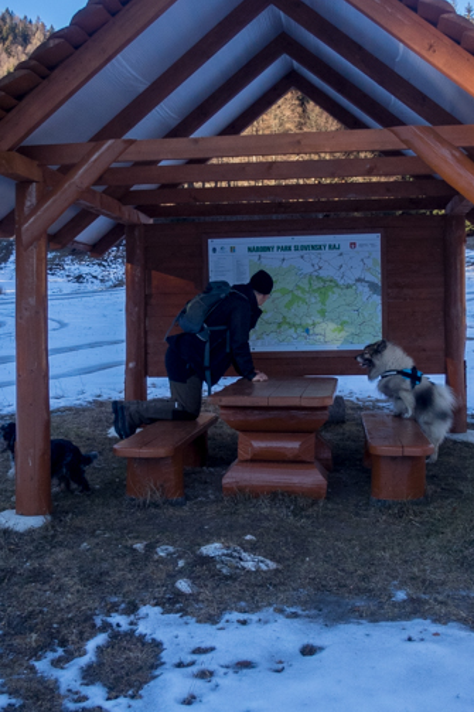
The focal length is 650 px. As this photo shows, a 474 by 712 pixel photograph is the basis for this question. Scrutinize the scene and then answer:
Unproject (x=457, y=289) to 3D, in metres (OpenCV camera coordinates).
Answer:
(2.82, -0.85, 8.14)

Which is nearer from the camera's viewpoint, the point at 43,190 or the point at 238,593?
the point at 238,593

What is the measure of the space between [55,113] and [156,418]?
3.14 meters

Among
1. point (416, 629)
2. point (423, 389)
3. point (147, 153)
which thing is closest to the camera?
point (416, 629)

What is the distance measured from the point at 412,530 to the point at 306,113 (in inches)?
820

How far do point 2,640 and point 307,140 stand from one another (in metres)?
4.05

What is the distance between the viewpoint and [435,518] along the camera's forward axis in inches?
211

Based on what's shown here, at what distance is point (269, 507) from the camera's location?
5.62 m

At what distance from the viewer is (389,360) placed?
23.0 ft

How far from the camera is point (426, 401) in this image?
6.71 m

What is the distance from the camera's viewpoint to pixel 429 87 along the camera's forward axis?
18.7ft

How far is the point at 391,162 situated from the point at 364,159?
1.03 ft

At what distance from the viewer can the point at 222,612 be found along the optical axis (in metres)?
3.98

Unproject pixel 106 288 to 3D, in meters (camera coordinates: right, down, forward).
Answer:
(-6.44, -3.38, 33.15)

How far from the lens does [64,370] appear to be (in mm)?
14802

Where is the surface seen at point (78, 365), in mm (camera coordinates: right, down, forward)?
(-3607, 229, 15296)

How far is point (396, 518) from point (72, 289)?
29.1 m

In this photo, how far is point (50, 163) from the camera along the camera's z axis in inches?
223

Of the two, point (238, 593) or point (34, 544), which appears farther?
point (34, 544)

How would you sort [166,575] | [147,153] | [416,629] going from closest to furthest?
[416,629]
[166,575]
[147,153]

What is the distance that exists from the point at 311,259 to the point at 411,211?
1.57m

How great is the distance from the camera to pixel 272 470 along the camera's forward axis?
5.98 meters
